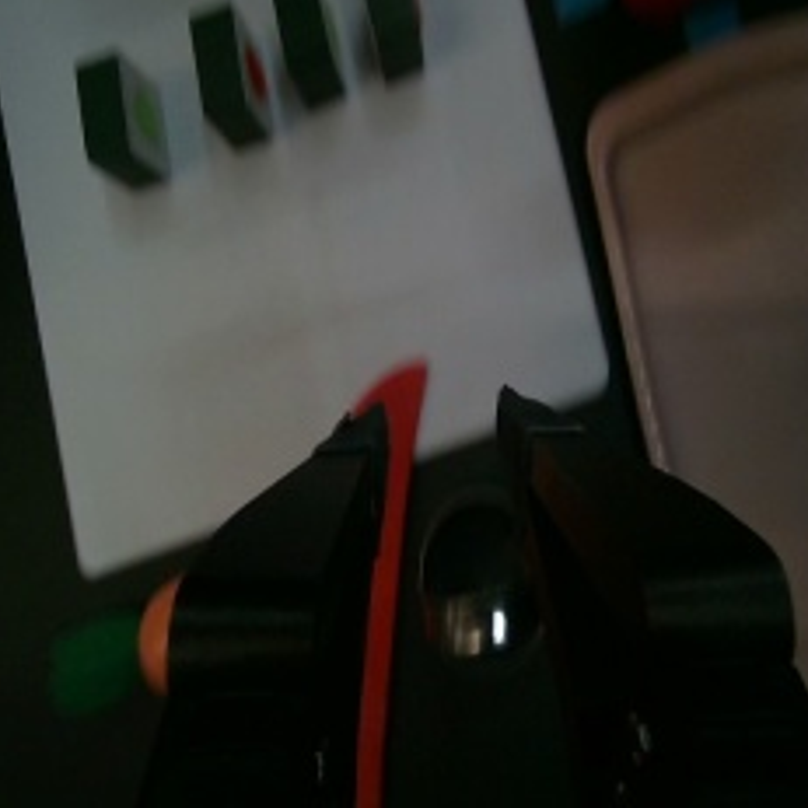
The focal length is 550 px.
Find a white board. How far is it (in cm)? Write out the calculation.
Position in the image: (204, 330)
Edges: (25, 245), (559, 154)
Size in the image = sqrt((559 - 25)**2 + (245 - 154)**2) = 542 px
Real size ~ 27.0 cm
Depth = focal length * real size / size in the image = 550 * 27.0 / 542 = 27.4 cm
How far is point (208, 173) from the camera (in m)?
0.269
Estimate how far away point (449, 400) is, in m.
0.256
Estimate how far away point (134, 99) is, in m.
0.246
